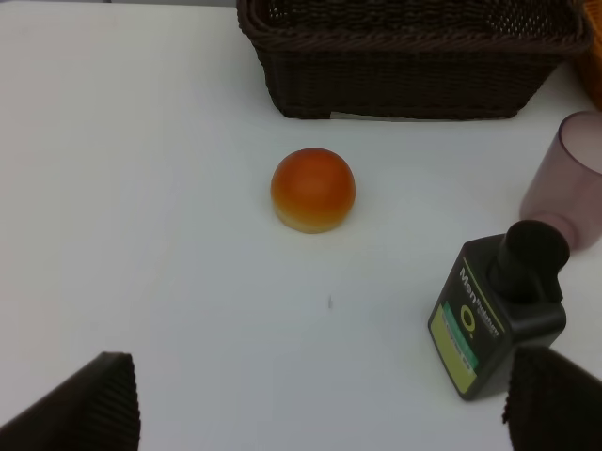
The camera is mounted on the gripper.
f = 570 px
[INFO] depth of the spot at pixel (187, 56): 57.8 cm.
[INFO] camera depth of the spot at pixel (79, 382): 10.1 cm.
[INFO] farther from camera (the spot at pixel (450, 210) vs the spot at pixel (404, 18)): The spot at pixel (404, 18).
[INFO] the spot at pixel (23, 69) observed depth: 55.3 cm.
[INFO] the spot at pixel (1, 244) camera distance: 43.1 cm.
